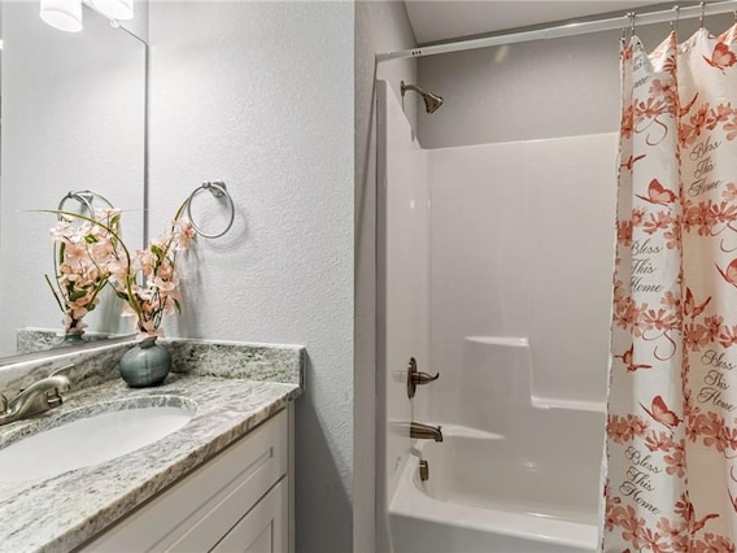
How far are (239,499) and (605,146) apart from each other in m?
2.05

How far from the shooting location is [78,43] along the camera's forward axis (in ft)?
3.76

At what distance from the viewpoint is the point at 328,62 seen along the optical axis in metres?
1.08

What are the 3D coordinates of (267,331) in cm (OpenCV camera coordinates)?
(-28, 15, 112)

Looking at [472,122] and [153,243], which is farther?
[472,122]

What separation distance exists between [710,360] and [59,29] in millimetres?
1843

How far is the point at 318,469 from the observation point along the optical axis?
3.48 ft

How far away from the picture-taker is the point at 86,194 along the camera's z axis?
1.14 m

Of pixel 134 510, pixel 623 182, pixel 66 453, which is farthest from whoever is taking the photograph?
pixel 623 182

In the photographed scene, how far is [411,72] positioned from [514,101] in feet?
1.82

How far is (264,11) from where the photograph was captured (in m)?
1.14

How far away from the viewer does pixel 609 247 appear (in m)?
1.88

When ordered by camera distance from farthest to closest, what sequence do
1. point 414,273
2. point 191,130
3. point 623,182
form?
1. point 414,273
2. point 191,130
3. point 623,182

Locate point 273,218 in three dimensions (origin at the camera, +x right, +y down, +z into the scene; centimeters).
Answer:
(-27, -16, 113)

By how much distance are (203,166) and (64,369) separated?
64cm

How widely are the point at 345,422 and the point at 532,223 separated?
1454mm

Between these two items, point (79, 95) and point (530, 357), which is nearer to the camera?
point (79, 95)

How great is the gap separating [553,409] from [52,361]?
1953 millimetres

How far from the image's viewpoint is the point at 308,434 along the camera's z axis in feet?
3.52

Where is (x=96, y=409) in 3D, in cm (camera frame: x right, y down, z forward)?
(-62, 31, 93)

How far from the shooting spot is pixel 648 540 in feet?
2.98

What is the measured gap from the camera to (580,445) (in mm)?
1873
